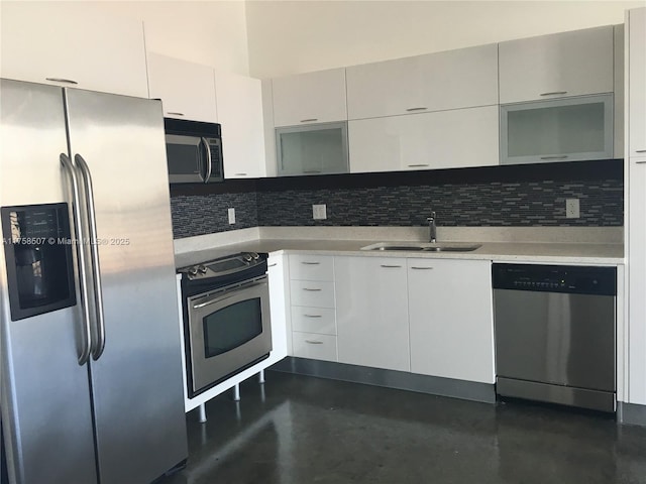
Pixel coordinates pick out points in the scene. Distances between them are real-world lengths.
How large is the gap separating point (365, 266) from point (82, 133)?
6.36ft

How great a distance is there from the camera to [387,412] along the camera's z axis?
3.30 metres

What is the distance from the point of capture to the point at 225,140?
12.5 ft

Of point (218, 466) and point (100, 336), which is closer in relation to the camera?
point (100, 336)

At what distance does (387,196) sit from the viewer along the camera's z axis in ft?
13.6

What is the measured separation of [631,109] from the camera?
9.18 ft

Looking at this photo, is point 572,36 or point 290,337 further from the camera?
point 290,337

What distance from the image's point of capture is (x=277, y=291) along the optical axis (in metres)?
3.82

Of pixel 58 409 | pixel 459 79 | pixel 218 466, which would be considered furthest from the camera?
pixel 459 79

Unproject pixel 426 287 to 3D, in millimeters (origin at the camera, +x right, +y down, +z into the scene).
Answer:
(617, 274, 3416)

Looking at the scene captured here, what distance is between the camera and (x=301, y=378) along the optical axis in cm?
392

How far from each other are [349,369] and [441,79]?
6.41 ft

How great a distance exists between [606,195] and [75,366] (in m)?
3.02

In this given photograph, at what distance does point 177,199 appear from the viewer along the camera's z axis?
3830 millimetres

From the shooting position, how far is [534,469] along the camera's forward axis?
2605mm

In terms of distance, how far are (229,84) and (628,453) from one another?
3139 mm

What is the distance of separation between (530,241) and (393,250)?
35.0 inches

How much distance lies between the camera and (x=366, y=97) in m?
3.78

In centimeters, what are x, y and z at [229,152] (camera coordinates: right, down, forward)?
(-63, -60, 385)

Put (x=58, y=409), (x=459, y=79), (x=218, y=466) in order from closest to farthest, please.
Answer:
(x=58, y=409)
(x=218, y=466)
(x=459, y=79)

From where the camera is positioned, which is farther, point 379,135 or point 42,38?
point 379,135

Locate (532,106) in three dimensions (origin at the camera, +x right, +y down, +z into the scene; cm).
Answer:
(121, -78, 330)

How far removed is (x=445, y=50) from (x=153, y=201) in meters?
2.19
